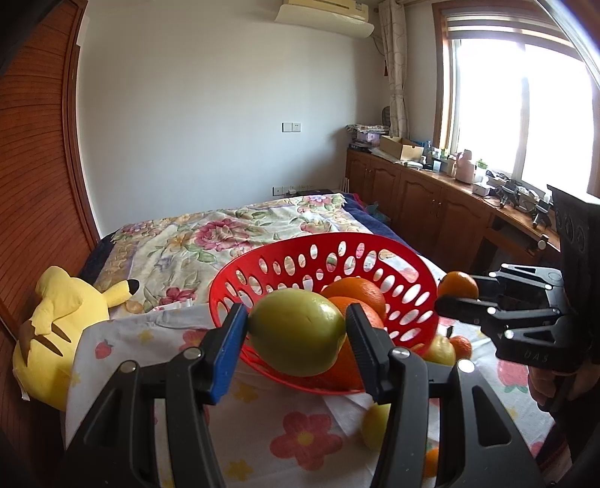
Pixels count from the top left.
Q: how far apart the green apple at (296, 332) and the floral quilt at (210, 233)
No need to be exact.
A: 1045 millimeters
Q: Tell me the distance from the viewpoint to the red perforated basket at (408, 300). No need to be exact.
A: 258 millimeters
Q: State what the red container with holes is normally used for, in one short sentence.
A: It is normally used for holding or draining food such as fruit.
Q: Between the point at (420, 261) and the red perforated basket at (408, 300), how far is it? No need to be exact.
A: 50 millimeters
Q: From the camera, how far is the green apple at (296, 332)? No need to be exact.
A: 102 millimeters
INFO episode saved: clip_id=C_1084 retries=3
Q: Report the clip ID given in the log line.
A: C_1084
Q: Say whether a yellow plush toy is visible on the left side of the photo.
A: Yes, it is visible.
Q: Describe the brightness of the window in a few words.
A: Very bright and overexposed
